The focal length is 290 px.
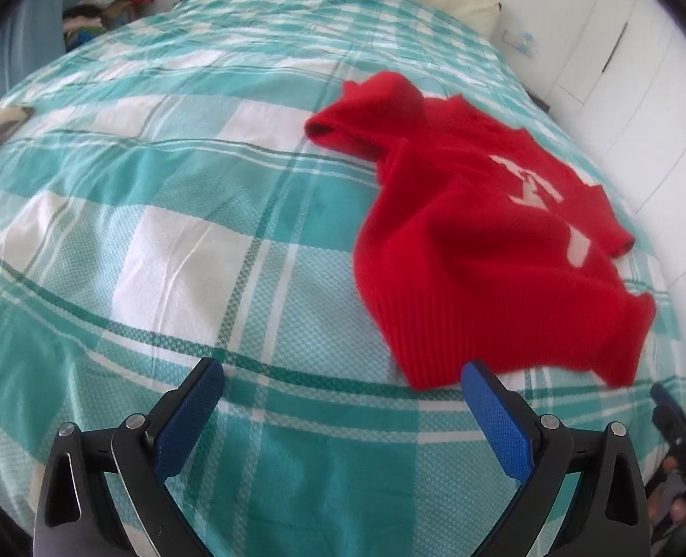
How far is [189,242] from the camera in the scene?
141mm

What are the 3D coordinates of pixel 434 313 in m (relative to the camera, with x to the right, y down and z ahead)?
(0.044, 0.017, 0.132)

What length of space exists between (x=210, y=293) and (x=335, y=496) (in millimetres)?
108

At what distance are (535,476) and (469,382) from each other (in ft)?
0.191

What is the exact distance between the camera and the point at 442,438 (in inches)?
4.54

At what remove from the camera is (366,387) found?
124mm

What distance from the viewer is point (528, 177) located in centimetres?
28.3

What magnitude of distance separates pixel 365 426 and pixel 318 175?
16.9cm

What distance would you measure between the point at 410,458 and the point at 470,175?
233mm

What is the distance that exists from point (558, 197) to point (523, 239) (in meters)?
0.190

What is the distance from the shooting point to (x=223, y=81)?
0.816 ft

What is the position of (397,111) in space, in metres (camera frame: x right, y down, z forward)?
(0.051, -0.157, 0.232)

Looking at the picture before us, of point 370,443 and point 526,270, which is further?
point 526,270

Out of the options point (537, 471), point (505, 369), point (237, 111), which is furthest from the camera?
point (237, 111)

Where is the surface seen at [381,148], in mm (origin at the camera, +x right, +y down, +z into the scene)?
(33, -111, 225)

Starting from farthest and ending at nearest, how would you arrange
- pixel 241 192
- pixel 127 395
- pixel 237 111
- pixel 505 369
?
pixel 237 111 → pixel 241 192 → pixel 505 369 → pixel 127 395

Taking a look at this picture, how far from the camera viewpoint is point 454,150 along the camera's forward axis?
249mm

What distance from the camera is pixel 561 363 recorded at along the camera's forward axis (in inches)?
5.77

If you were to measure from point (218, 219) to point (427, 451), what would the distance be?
16.7 cm

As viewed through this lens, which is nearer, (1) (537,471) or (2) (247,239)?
(1) (537,471)

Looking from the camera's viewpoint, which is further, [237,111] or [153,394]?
[237,111]

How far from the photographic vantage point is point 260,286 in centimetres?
14.1

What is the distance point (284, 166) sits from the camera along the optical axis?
20.1 cm
